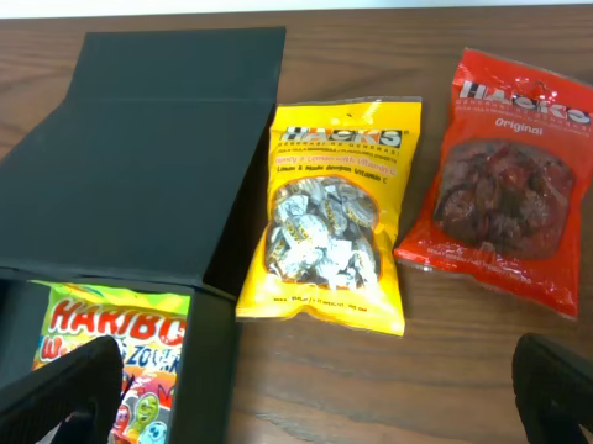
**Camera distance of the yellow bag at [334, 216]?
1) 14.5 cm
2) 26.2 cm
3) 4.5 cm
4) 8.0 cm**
2

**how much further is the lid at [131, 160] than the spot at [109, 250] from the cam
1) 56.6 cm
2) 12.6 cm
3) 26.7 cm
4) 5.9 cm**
4

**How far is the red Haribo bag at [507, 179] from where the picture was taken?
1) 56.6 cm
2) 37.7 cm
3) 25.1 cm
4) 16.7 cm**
3

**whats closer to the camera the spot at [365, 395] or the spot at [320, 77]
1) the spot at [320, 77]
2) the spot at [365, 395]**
2

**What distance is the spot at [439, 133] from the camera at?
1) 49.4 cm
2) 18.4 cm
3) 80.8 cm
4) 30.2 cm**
4

